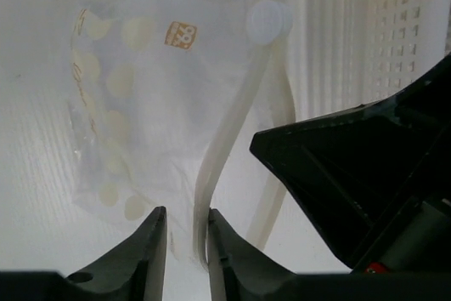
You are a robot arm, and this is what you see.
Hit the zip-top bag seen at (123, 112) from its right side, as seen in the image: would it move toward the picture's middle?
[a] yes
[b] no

b

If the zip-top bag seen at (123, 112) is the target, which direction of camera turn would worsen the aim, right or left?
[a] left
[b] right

b

